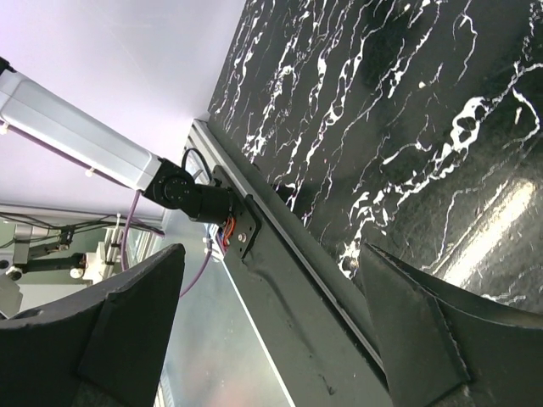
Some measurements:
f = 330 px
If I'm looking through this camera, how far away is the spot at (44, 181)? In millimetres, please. Roughly 706 millimetres.
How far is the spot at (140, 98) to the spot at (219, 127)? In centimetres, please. Roughly 18.6 centimetres.
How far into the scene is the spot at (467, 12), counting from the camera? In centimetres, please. Roughly 27.9 centimetres.
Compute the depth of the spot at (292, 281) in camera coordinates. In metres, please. Roughly 0.415 metres.
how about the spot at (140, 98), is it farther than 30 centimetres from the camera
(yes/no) Yes.
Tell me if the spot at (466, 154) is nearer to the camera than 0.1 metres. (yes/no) No.
